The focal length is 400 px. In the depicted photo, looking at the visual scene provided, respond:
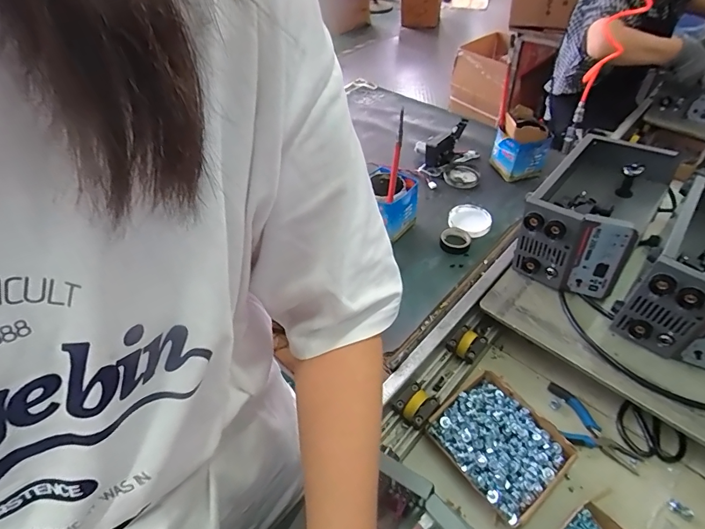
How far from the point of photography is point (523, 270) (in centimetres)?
70.8

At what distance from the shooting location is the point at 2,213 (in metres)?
0.158

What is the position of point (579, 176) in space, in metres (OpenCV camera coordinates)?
(0.410, -0.159, 0.695)

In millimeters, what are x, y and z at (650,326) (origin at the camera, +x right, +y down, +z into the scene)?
(452, 93, 575)

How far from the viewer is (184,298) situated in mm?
214

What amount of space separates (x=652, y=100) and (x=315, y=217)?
1.244m

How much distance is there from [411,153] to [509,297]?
461 millimetres

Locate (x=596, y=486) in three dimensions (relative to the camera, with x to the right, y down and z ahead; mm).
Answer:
(345, 313, 544)

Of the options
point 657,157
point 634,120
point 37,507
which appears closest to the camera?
point 37,507

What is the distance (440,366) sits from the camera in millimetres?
663

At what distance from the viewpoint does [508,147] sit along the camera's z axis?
2.842ft

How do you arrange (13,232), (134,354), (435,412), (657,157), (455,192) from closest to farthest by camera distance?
(13,232) < (134,354) < (435,412) < (657,157) < (455,192)

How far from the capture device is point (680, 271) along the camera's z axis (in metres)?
0.513

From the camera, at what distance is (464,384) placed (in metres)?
0.647

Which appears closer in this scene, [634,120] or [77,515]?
[77,515]

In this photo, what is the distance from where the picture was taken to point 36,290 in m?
0.175

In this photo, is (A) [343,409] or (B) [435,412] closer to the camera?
(A) [343,409]

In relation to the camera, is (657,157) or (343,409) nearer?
(343,409)

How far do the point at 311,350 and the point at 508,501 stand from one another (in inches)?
15.83

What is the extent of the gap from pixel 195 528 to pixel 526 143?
84.9 centimetres

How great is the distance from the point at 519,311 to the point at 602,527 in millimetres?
313

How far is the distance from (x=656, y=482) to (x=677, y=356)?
186 millimetres

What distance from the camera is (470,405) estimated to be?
1.967 ft
